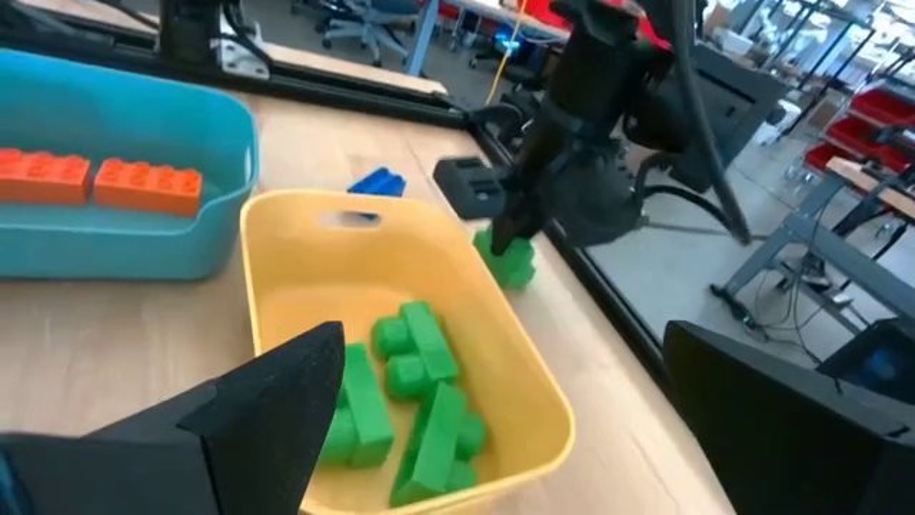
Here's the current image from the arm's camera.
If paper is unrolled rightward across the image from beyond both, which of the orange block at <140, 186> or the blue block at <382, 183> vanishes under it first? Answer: The orange block
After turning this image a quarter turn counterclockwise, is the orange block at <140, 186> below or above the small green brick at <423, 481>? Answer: Below
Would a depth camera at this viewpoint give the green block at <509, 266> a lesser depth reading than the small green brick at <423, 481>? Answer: No
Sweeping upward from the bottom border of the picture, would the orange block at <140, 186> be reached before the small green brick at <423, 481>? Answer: No
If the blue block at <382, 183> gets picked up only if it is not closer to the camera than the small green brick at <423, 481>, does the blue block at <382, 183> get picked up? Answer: Yes
